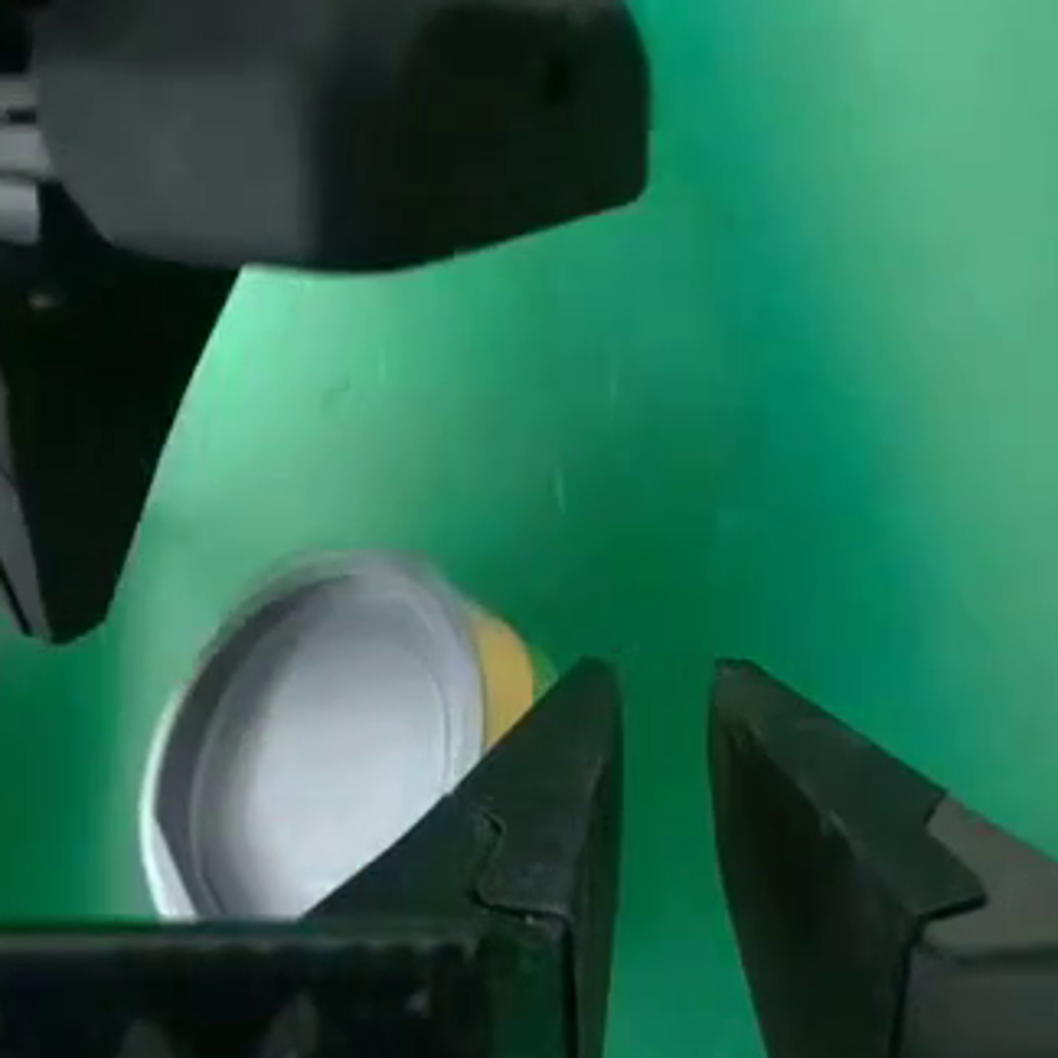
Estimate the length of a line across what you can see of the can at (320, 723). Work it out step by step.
True size: about 6.2 cm
Opposite edges: (151, 893), (456, 588)
Size in pixels = sqrt((456 - 151)^2 + (893 - 588)^2) = 431 px
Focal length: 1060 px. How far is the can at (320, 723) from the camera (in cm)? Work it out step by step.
Distance from the camera = focal length * true size / size in pixels = 1060 * 6.2 / 431 = 15.2 cm
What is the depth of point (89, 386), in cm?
15.2
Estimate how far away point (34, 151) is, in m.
0.125
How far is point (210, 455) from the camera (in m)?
0.248
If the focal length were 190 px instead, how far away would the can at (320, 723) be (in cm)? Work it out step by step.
Distance from the camera = focal length * true size / size in pixels = 190 * 6.2 / 431 = 2.7 cm
